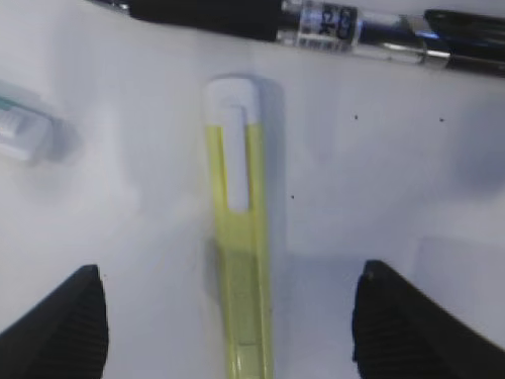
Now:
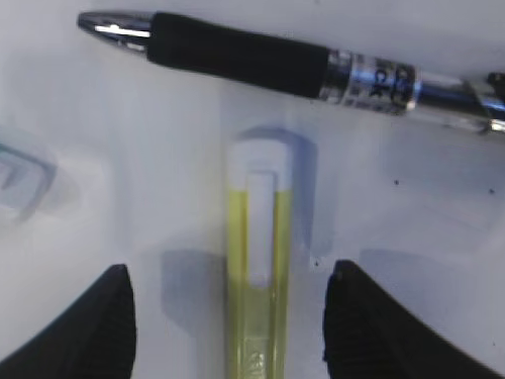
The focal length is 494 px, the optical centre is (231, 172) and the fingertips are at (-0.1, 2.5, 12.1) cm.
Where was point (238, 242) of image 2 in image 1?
[217, 172]
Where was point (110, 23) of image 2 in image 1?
out of view
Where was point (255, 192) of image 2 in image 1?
[227, 125]
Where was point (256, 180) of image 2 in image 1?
[227, 114]
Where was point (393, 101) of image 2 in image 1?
[339, 37]
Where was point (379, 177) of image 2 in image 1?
[338, 112]
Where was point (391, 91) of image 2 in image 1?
[337, 28]
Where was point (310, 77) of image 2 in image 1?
[267, 22]
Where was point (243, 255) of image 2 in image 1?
[223, 183]
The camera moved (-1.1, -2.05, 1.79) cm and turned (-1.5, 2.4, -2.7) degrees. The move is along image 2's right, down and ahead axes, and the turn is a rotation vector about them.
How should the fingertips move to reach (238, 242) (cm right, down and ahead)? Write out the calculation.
In image 1: (217, 172)
Lens distortion: small
Corrected for the turn = (217, 172) rotated by (1.5, -2.4, 2.7) degrees = (197, 158)
Disparity in y = 158 - 242 = -84 px
Pixels from centre = 158 - 172 = -14 px
Depth = (focal length * move down - pixels from centre * move ahead) / disparity = (494 * (-2.05) - (-14) * 1.79) / (-84) = (-1012.7 - (-25.06)) / (-84) = -987.64 / (-84) = 11.8 cm
Right of the camera = (x - centre x) * depth / focal length = (238 - 231) * 11.8 / 494 = 0.2 cm
Down from the camera = (y - centre y) * depth / focal length = (242 - 172) * 11.8 / 494 = 1.7 cm
From the fingertips = (right, down, depth) - fingertips = (0.2, 1.7, 11.8) - (-0.1, 2.5, 12.1) = (0.3, -0.8, -0.3) cm
Between the fingers? yes
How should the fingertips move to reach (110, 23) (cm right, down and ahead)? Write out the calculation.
In image 1: out of view, so can't triangulate
Depth by eye: about 10.5 cm
Right of the camera = (x - centre x) * depth / focal length = (110 - 231) * 10.5 / 494 = -2.6 cm
Down from the camera = (y - centre y) * depth / focal length = (23 - 172) * 10.5 / 494 = -3.2 cm
From the fingertips = (right, down, depth) - fingertips = (-2.6, -3.2, 10.5) - (-0.1, 2.5, 12.1) = (-2.5, -5.7, -1.6) cm
Between the fingers? no
